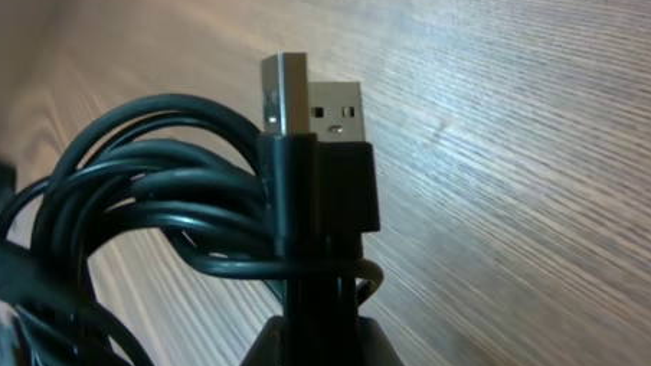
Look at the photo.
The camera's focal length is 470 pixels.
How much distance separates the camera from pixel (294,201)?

8.5 cm or so.

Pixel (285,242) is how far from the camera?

Depth: 8.8 cm.

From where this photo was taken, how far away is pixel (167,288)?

Its depth is about 34.8 cm.

